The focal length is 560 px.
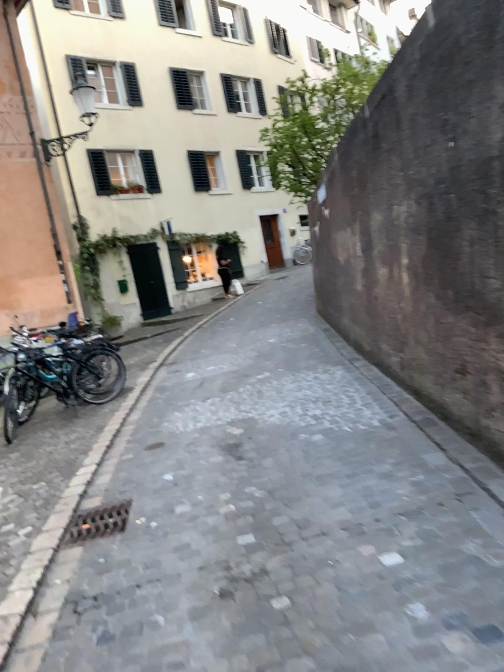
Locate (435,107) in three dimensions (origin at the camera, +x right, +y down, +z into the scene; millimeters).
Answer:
(1164, -1391, 3512)

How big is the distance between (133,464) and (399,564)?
8.37 ft

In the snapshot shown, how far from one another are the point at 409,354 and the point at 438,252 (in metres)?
1.16

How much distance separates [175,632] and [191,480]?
157 centimetres

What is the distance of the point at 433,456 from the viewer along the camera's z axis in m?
3.40

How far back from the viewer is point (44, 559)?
3.12 m

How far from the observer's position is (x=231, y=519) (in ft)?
10.4

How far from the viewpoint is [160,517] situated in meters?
3.39

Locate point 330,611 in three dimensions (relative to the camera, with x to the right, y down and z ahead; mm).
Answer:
(317, 1121, 2211)

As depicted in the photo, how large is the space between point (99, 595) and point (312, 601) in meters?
1.05

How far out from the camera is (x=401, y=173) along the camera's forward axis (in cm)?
442

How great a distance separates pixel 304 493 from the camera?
10.8ft

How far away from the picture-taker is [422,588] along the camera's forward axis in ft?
7.30

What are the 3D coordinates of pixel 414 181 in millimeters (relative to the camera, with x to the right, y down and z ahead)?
(1203, -1082, 4094)

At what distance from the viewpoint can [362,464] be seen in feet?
11.6

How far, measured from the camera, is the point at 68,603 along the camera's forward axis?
265 centimetres

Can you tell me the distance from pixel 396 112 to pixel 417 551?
133 inches

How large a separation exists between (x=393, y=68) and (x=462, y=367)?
8.20ft
